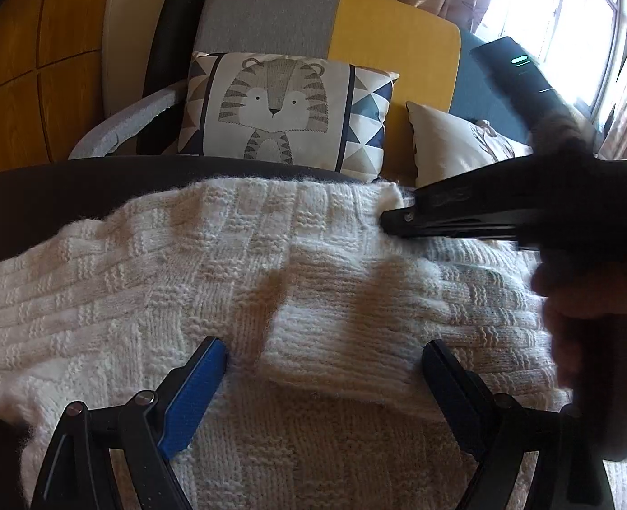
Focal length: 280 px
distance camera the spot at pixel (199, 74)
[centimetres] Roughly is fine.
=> approx. 51 centimetres
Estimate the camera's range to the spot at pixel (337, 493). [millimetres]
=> approx. 70 millimetres
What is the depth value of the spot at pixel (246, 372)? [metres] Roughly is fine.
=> approx. 0.10 metres
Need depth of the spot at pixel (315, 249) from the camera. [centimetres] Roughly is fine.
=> approx. 14 centimetres
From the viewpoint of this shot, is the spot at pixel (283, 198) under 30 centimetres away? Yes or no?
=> yes
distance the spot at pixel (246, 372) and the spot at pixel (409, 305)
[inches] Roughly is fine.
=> approx. 3 inches
